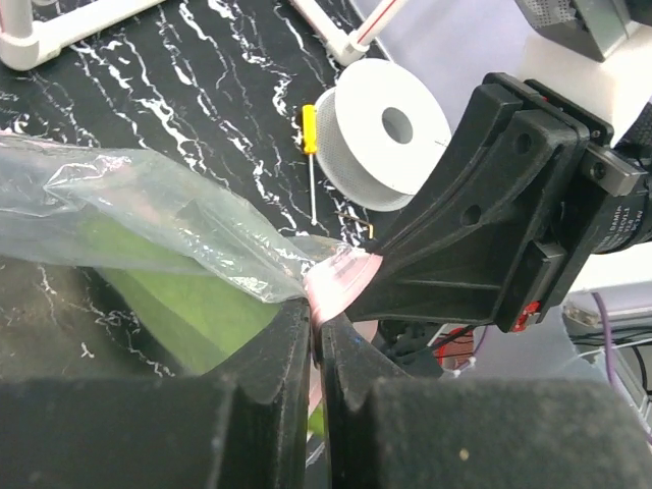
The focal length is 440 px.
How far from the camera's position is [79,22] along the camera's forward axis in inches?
17.53

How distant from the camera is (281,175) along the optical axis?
1.803 ft

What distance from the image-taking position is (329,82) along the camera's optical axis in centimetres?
63.9

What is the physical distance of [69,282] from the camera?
1.295 ft

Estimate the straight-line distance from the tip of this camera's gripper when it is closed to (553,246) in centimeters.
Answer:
10.6

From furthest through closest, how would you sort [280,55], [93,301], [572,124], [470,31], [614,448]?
[470,31] > [280,55] > [93,301] > [572,124] > [614,448]

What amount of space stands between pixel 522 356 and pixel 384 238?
59.2 cm

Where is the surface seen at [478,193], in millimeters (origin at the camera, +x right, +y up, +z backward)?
(61, 20, -176)

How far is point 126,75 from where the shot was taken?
47.8 centimetres

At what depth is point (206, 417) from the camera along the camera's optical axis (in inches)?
1.28

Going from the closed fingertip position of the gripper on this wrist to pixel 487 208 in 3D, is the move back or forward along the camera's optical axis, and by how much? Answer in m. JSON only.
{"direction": "forward", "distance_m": 0.024}

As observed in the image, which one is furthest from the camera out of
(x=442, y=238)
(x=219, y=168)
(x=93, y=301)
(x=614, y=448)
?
(x=219, y=168)

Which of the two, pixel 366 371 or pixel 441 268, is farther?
pixel 441 268

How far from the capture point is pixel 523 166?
16.0 centimetres

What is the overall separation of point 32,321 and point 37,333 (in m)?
0.011

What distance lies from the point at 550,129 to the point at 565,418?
14.7 cm

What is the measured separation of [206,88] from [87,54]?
0.129 m

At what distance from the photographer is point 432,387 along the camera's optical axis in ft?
0.109

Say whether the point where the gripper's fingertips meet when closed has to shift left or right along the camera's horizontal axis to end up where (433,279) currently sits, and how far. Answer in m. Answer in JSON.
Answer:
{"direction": "right", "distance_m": 0.053}

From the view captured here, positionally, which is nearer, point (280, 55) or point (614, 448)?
point (614, 448)

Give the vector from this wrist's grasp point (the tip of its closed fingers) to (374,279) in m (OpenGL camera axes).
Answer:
(0.025, 0.004, -0.046)

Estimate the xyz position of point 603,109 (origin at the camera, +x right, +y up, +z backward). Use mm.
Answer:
(100, 49, -159)

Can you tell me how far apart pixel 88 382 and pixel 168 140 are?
1.616 feet

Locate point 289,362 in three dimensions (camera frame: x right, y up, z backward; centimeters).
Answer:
(-0.7, -2.3, -8.5)

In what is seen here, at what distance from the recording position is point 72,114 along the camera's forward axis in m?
0.437

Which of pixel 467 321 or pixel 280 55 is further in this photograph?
pixel 280 55

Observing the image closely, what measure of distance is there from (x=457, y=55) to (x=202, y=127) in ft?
1.430
